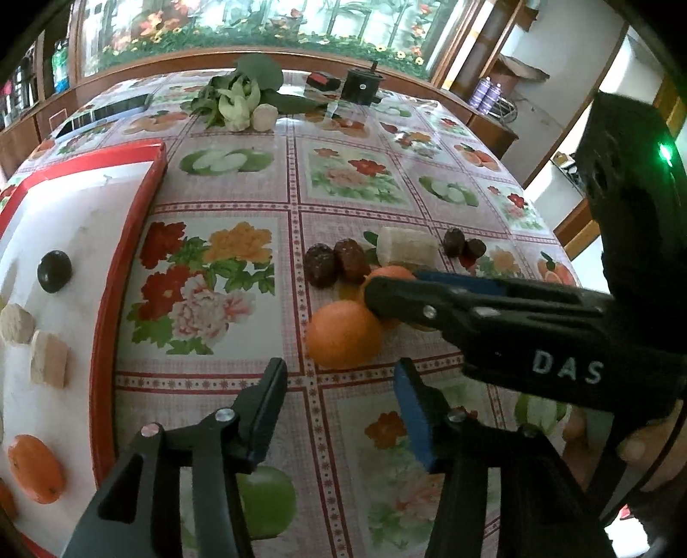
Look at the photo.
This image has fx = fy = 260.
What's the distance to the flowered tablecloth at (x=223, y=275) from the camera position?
14.2 centimeters
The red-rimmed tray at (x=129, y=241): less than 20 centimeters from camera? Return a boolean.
true
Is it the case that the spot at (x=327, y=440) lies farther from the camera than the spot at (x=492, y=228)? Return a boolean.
false
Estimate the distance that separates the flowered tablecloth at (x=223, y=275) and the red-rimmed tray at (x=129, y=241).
6.2 centimeters
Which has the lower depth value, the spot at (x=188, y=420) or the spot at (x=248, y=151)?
the spot at (x=188, y=420)
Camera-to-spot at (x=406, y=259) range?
15.8 centimeters
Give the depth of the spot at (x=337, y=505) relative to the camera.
9.6 centimeters
